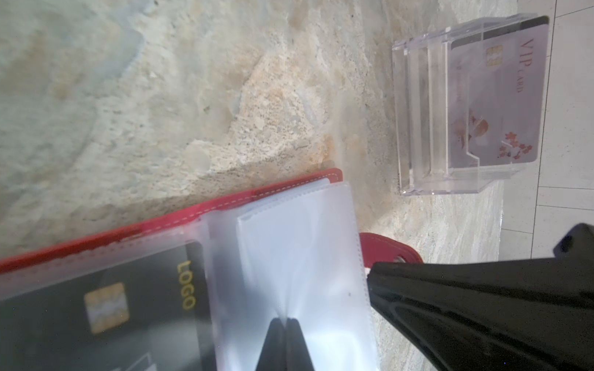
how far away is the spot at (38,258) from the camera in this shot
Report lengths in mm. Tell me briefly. The spot at (38,258) has a depth from the camera of 57mm.
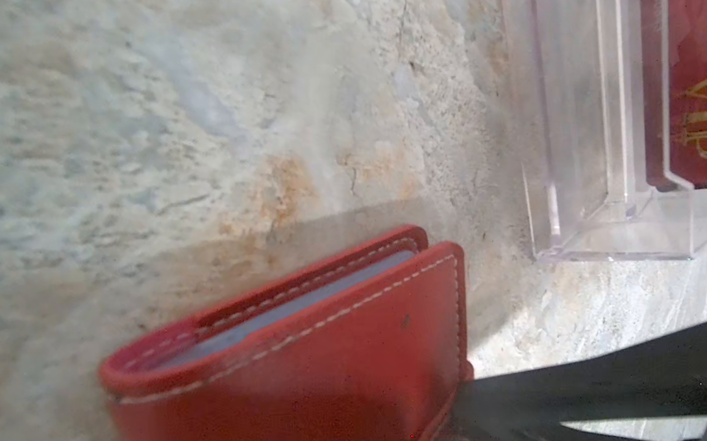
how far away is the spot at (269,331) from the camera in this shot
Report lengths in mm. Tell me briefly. The spot at (269,331) has a depth from the camera of 80mm.
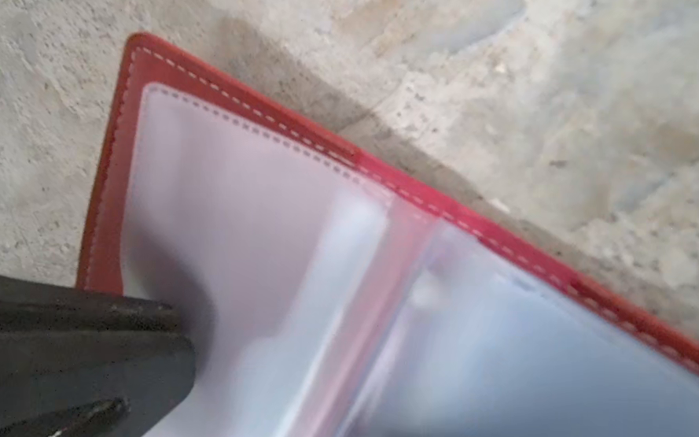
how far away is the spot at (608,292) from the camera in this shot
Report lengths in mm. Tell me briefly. The spot at (608,292) has a depth from the camera of 88mm.
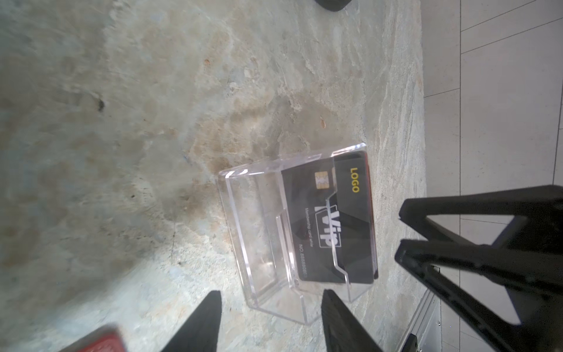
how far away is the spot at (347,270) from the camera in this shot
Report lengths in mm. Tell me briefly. The spot at (347,270) has a depth from the camera of 147mm.
